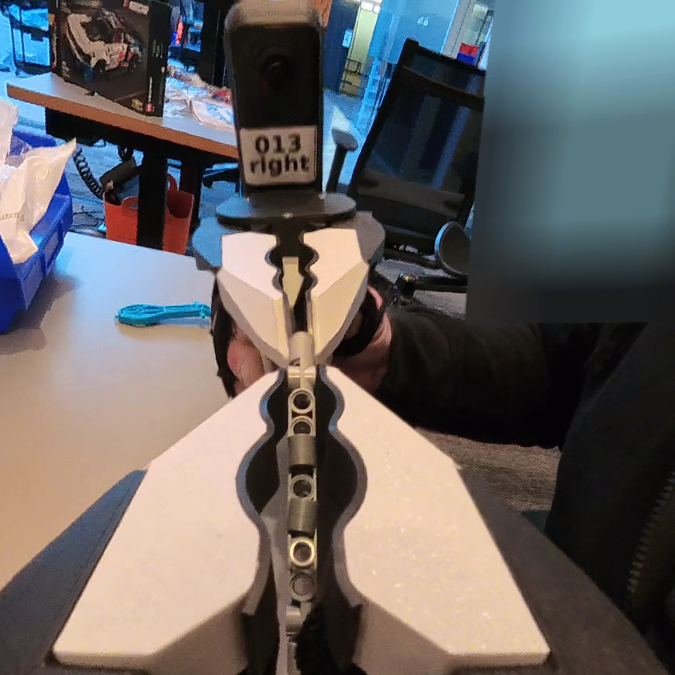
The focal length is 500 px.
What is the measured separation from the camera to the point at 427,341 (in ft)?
1.28

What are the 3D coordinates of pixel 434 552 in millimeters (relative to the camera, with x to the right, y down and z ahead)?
(15, 34, 74)

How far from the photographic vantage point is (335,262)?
209 mm

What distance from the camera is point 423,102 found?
5.807 feet

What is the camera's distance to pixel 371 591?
66mm

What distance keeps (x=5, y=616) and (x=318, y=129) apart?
259 millimetres

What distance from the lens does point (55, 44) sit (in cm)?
160.2

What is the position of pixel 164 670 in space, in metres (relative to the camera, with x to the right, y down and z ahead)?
(-0.022, 0.042, 0.055)

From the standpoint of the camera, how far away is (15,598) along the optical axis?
0.203 feet

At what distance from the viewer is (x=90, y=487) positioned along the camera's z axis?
273 millimetres

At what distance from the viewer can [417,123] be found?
1.83m

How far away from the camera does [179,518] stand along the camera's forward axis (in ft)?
0.25

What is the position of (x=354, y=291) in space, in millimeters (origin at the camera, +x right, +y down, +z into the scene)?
(6, -16, 195)
